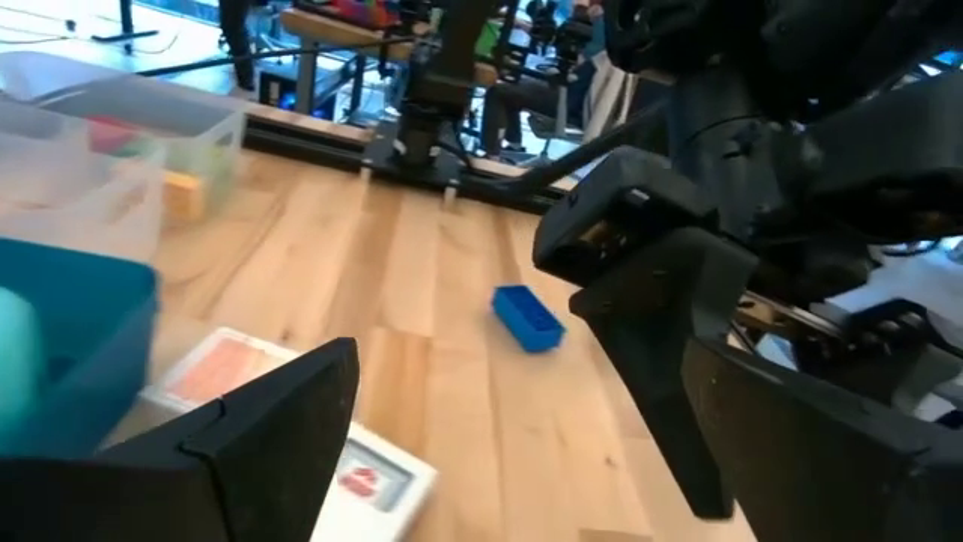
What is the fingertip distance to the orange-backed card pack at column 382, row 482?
approximately 16.6cm
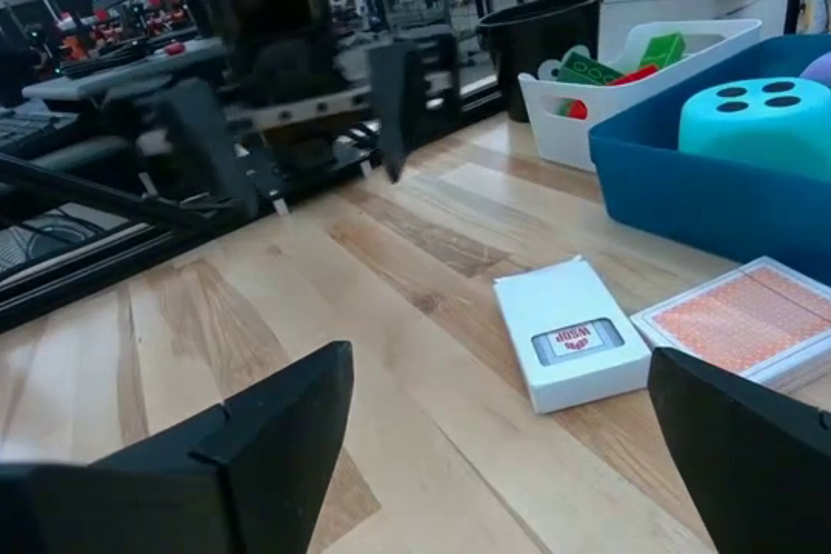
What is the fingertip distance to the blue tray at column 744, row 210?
approximately 23.7cm
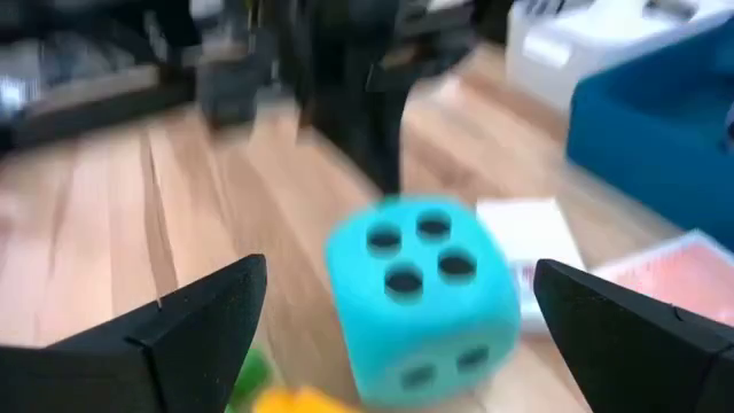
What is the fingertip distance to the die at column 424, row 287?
approximately 5.0cm
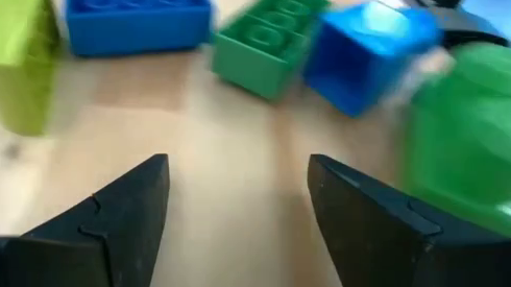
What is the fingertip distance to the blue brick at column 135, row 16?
approximately 8.0cm
